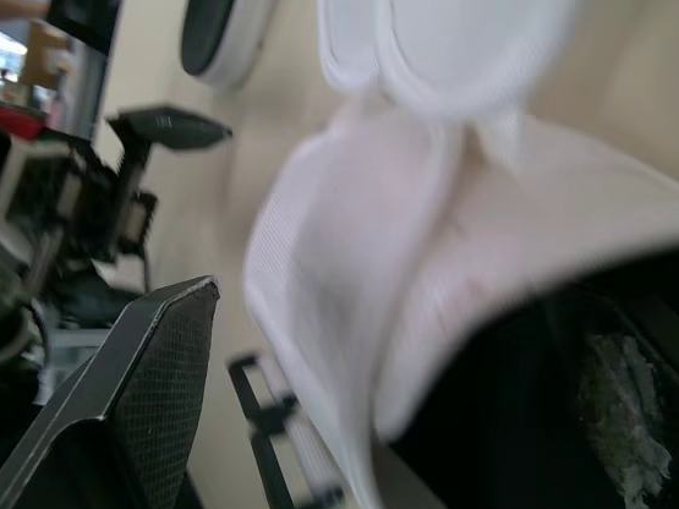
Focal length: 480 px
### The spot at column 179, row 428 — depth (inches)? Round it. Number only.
3

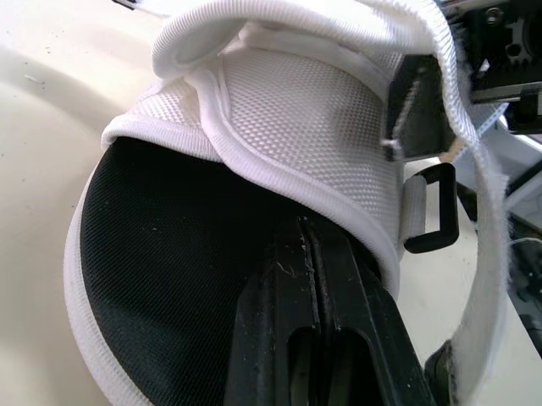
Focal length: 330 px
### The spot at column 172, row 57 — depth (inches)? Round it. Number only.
4

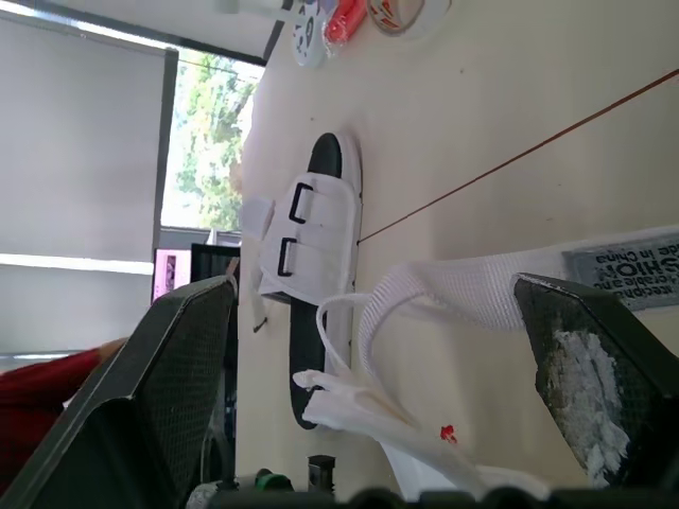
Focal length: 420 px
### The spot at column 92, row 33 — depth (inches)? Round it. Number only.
38

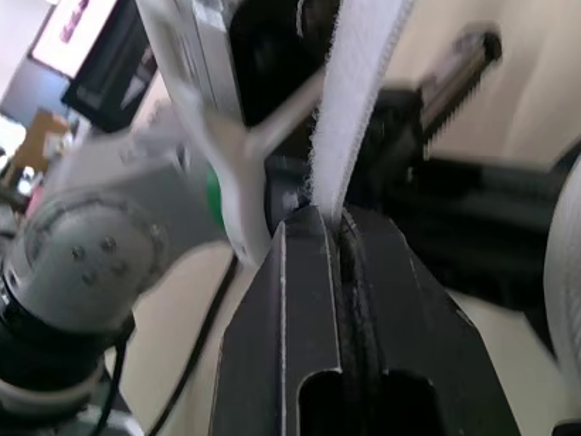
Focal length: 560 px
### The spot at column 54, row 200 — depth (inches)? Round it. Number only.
8

